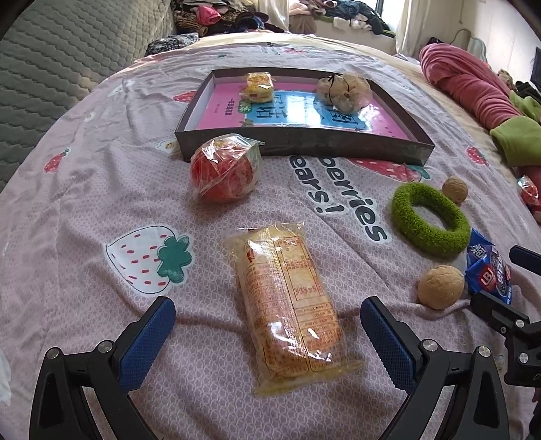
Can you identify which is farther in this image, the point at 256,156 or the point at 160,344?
the point at 256,156

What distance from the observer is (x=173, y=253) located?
0.145m

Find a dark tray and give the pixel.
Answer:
(309, 146)

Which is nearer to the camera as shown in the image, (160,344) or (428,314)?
(160,344)

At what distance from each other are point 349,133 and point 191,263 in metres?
0.189

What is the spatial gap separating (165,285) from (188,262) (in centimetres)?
2.3

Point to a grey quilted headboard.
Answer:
(40, 59)

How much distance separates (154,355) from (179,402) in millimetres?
35

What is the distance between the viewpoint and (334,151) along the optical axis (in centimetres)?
22.2

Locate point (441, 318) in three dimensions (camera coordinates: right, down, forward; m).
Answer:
(0.119, 0.066, 0.108)

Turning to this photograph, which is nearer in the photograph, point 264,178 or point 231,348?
point 231,348

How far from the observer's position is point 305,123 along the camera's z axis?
0.258m

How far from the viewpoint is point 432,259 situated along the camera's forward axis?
0.137 meters

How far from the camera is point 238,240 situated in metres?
0.149

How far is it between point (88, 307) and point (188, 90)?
37.8cm

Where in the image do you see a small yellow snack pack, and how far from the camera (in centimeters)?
(260,86), 27.7 centimeters

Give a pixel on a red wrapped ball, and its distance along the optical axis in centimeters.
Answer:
[223,173], 14.1 centimeters

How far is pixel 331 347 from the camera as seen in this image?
0.290 feet

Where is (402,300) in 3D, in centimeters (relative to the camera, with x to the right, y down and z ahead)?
(8.8, 5.2, 12.1)

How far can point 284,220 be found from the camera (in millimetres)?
164

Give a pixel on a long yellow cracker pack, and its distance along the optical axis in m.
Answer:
[288, 304], 0.100 m

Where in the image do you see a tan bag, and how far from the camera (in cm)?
(343, 90), 27.6 cm

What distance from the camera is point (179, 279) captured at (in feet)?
0.436
